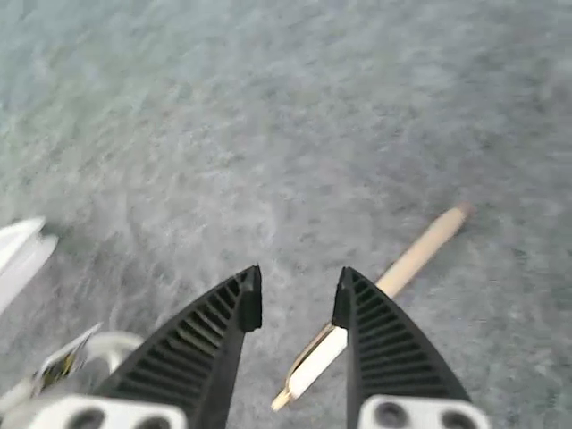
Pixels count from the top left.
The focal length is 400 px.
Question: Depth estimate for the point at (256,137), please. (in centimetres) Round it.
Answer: around 25 cm

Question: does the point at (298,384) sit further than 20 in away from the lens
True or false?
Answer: false

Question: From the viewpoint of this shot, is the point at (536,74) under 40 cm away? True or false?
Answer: true

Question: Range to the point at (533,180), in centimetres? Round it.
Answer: around 21 cm

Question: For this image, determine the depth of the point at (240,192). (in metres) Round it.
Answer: around 0.24 m

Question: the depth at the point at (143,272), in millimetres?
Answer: around 248 mm

